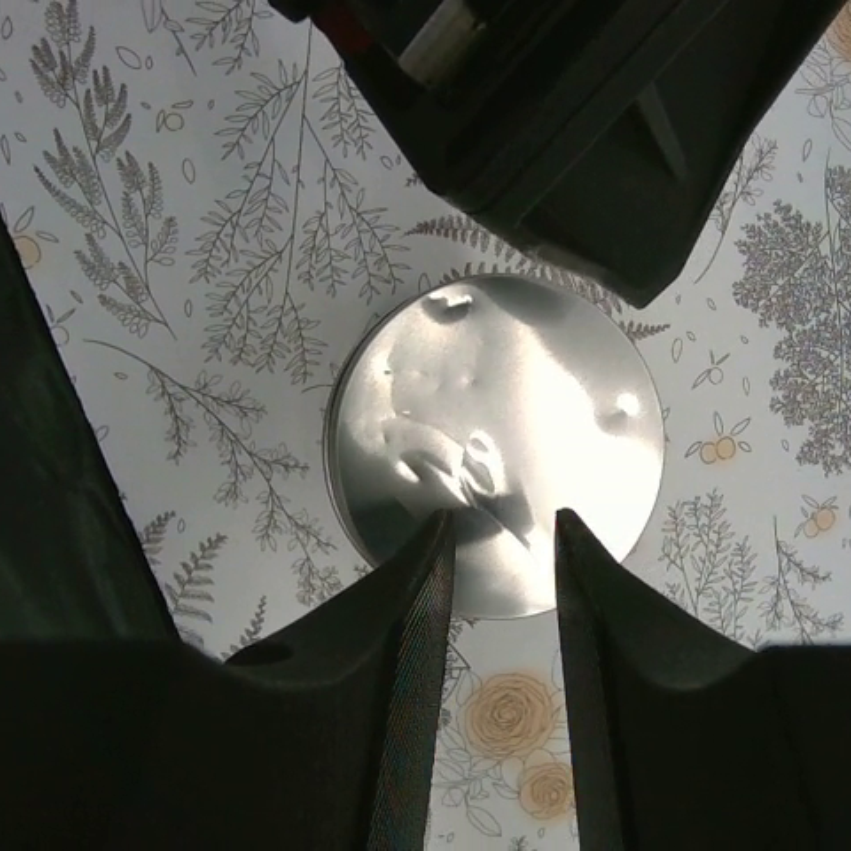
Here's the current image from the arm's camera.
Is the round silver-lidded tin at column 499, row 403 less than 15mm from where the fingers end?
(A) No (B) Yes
(A) No
